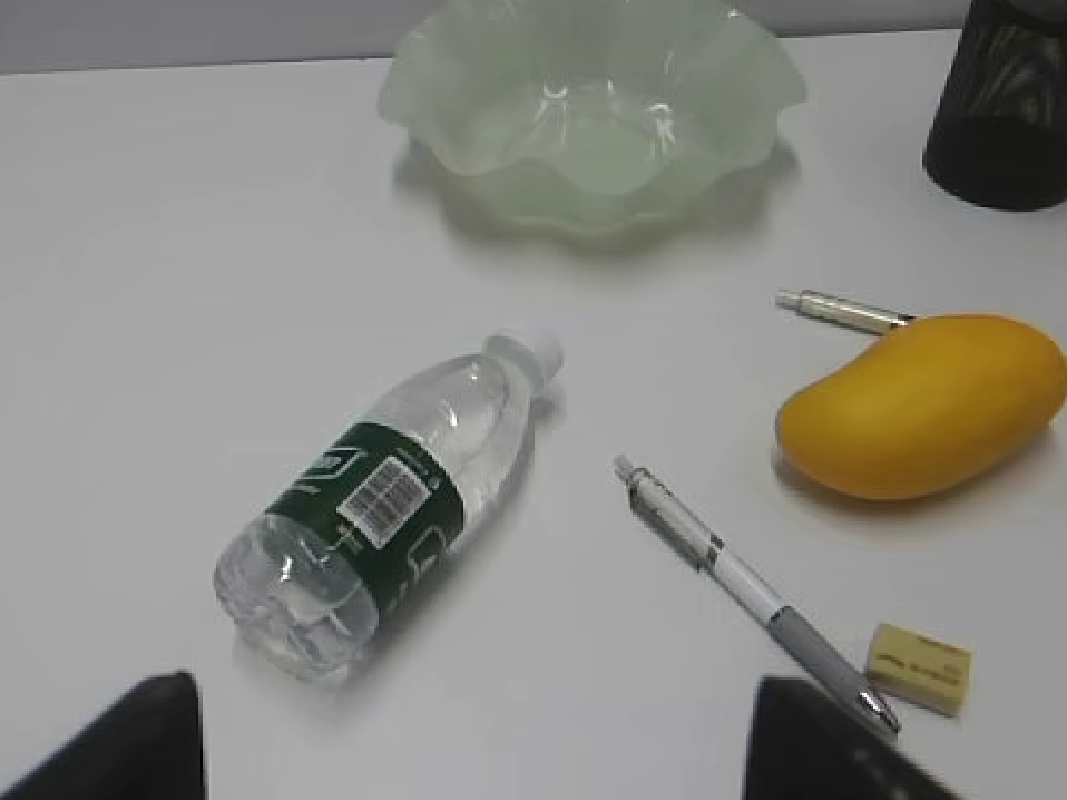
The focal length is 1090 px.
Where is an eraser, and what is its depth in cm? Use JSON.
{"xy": [914, 667], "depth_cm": 38.3}
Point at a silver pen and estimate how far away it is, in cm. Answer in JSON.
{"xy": [664, 513], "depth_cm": 43.3}
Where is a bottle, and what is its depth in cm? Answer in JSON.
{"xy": [324, 567], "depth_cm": 36.3}
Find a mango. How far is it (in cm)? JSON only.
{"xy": [943, 395], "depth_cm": 41.1}
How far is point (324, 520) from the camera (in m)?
0.368
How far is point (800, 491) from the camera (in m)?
0.449
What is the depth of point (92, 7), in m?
0.674
